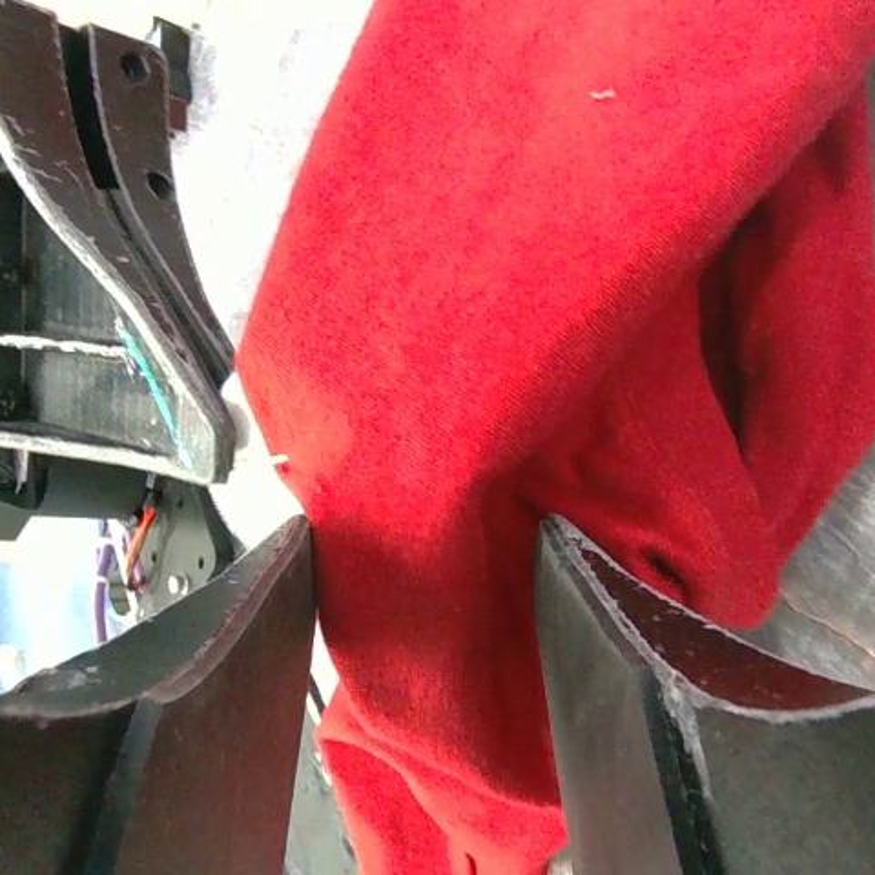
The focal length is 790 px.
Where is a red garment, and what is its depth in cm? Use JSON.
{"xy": [547, 341], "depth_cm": 12.4}
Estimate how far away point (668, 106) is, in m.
0.122
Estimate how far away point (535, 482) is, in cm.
13.9
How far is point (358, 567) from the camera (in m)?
0.139
